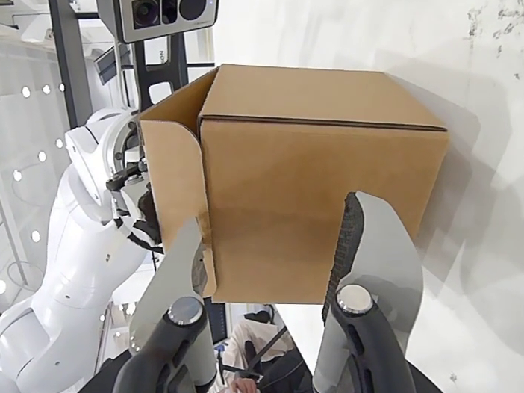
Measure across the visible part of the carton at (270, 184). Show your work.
True span ≈ 9.9 cm
Endpoints: (151, 181), (433, 189)
Span in pixels = √((433 - 151)² + (189 - 181)²) = 282 px
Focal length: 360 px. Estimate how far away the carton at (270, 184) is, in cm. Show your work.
Depth = focal length · true span / span in pixels = 360 · 9.9 / 282 = 12.6 cm
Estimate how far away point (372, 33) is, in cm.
17.8
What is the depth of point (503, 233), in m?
0.12
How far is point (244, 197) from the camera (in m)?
0.12
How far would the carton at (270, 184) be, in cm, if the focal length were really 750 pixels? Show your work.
Depth = focal length · true span / span in pixels = 750 · 9.9 / 282 = 26.3 cm
